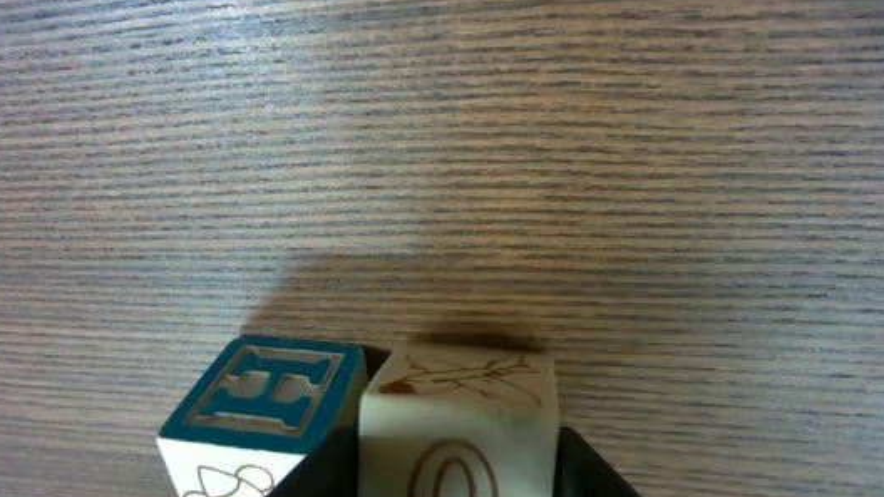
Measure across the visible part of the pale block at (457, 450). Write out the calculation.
True size ≈ 2.9 cm
Endpoints: (361, 448), (555, 453)
Apparent size = √((555 − 361)² + (453 − 448)²) = 194 px
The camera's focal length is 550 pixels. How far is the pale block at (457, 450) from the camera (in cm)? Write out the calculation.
Distance = focal length × true size / apparent size = 550 × 2.9 / 194 = 8.2 cm
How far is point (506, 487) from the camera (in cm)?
8.1
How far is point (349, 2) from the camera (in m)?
0.084
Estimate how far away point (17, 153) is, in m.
0.106
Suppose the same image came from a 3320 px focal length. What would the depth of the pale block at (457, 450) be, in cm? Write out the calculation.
Distance = focal length × true size / apparent size = 3320 × 2.9 / 194 = 49.6 cm
